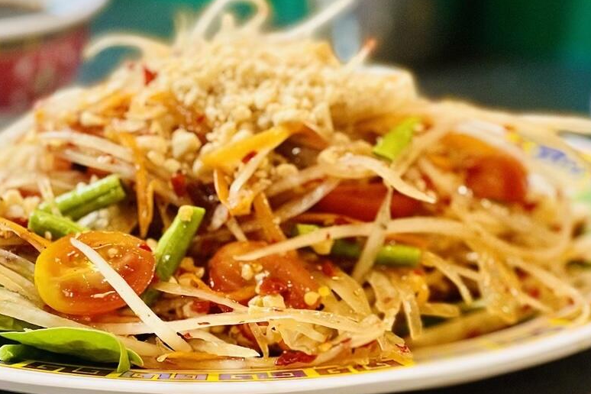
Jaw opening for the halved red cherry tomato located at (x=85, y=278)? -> Approximately 23 mm.
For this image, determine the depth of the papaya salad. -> Approximately 446 mm.
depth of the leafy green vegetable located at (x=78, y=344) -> Approximately 412 mm.
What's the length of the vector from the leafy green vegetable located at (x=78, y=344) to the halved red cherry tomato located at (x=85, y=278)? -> Approximately 23 mm.
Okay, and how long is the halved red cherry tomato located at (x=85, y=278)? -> Approximately 34 mm.
